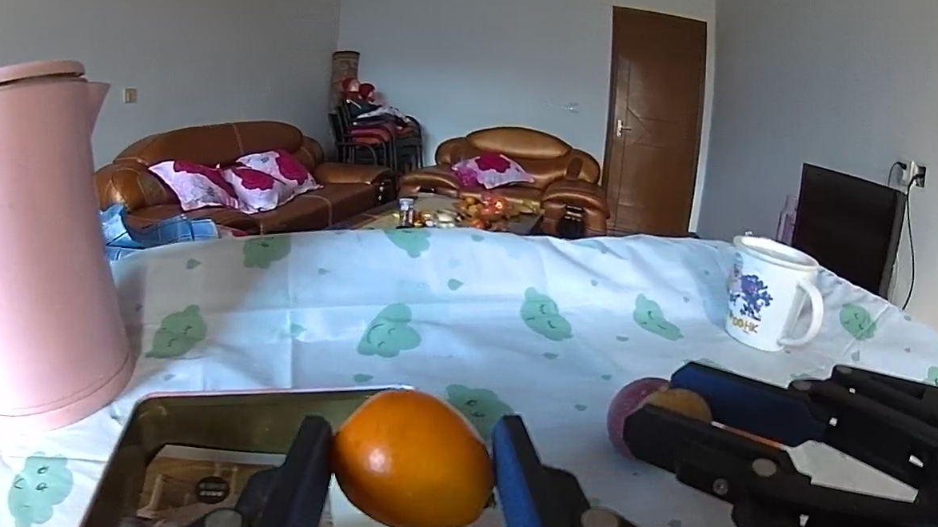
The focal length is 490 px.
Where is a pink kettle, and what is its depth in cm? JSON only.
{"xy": [23, 135], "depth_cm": 20.3}
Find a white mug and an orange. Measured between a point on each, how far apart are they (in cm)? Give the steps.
White mug: at (769, 283), depth ~ 37.3 cm
Orange: at (409, 460), depth ~ 10.4 cm
Offset across the image ~ 34.4 cm
Depth offset = 37.3 - 10.4 = 26.9 cm
Distance = sqrt(offset across the image**2 + depth offset**2) = sqrt(34.4**2 + 26.9**2) = 43.7 cm
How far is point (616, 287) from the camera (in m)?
0.47
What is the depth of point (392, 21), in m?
4.09
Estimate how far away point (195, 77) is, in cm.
278.5
